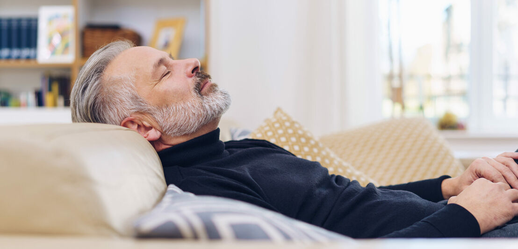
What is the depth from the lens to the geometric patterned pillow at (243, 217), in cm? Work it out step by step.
Edge pixels: (133, 231), (351, 239)
Real size parallel to the image plane ≈ 26.2 cm
Size in pixels = √((351 - 133)² + (239 - 231)²) = 218 px
Focal length ≈ 400 px
Distance from the camera = focal length · real size / size in pixels = 400 · 26.2 / 218 = 48.1 cm
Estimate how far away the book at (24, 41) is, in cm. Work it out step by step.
Edge pixels: (25, 19), (25, 58)
Real size parallel to the image plane ≈ 29.3 cm
Size in pixels = 58 - 19 = 39 px
Distance from the camera = focal length · real size / size in pixels = 400 · 29.3 / 39 = 300.5 cm
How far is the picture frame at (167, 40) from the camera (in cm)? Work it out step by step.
Edge pixels: (183, 17), (173, 57)
Real size parallel to the image plane ≈ 30.9 cm
Size in pixels = √((183 - 173)² + (57 - 17)²) = 41 px
Distance from the camera = focal length · real size / size in pixels = 400 · 30.9 / 41 = 301.5 cm
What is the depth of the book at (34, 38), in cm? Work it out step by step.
Edge pixels: (34, 17), (32, 59)
Real size parallel to the image plane ≈ 31.1 cm
Size in pixels = √((34 - 32)² + (59 - 17)²) = 42 px
Distance from the camera = focal length · real size / size in pixels = 400 · 31.1 / 42 = 296.2 cm
